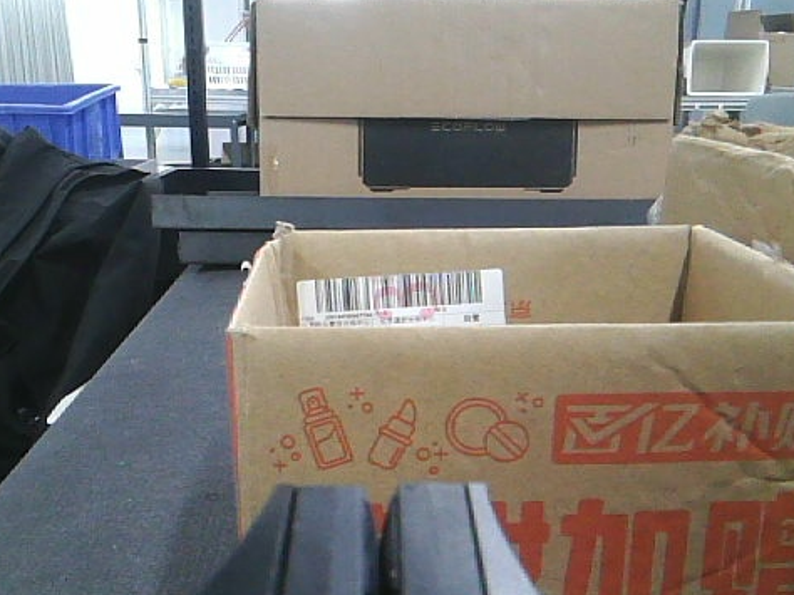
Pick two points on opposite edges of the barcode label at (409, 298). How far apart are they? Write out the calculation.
Real size ≈ 9.7 cm
Opposite edges: (297, 298), (505, 298)
Size in pixels = 505 - 297 = 208 px
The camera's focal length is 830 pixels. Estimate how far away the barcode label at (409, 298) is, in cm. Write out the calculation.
Distance from the camera = focal length × real size / size in pixels = 830 × 9.7 / 208 = 38.7 cm
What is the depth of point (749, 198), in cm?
34.8
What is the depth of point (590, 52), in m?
0.90
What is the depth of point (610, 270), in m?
0.39
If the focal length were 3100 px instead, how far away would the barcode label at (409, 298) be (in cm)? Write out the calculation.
Distance from the camera = focal length × real size / size in pixels = 3100 × 9.7 / 208 = 144.6 cm
